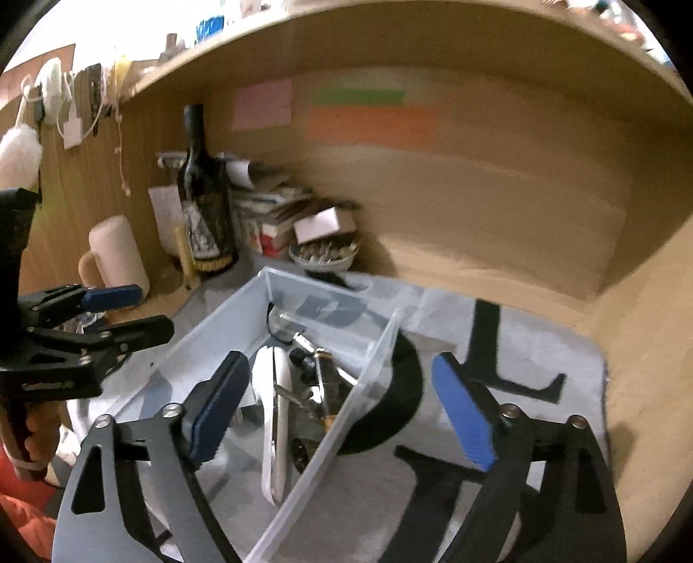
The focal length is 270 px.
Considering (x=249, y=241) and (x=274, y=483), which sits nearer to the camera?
(x=274, y=483)

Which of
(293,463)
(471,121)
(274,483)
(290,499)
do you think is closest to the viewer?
(290,499)

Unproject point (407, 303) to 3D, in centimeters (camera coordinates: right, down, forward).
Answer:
(9.5, 2.3, 36.4)

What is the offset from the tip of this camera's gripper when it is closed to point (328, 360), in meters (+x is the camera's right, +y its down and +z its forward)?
(-0.012, 0.034, 0.121)

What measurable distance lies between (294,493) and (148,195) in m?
0.52

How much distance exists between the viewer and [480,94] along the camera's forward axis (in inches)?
9.65

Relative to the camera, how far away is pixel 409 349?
0.30 metres

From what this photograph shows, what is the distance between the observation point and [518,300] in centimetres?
36.4

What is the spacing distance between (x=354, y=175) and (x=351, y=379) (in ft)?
1.00

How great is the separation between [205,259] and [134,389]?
0.21 metres

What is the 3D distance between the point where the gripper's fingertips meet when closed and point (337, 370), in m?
0.13

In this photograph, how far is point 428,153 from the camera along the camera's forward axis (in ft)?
1.08

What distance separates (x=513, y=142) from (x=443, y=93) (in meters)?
0.11

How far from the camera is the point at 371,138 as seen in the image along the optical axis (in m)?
0.35

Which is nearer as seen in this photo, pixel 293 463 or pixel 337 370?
pixel 293 463

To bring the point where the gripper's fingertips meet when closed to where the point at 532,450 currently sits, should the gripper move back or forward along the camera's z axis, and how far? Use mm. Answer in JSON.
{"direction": "back", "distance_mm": 82}

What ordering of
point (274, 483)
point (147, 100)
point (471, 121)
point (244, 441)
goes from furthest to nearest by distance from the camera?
1. point (147, 100)
2. point (471, 121)
3. point (244, 441)
4. point (274, 483)

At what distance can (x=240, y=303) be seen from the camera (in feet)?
0.90

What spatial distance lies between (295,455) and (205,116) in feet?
2.10

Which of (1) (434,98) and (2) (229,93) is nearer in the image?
(1) (434,98)

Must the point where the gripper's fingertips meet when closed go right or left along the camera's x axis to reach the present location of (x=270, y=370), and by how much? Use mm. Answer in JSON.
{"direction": "left", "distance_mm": 63}

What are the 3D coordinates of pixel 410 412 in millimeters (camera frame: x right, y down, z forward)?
(69, 122, 234)

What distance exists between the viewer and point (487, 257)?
14.26 inches

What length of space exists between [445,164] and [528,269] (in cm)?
20.2

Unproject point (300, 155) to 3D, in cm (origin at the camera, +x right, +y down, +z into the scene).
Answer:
(-6.7, -22.8, 41.9)

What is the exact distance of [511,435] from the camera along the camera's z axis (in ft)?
0.18

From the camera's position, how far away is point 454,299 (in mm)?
366
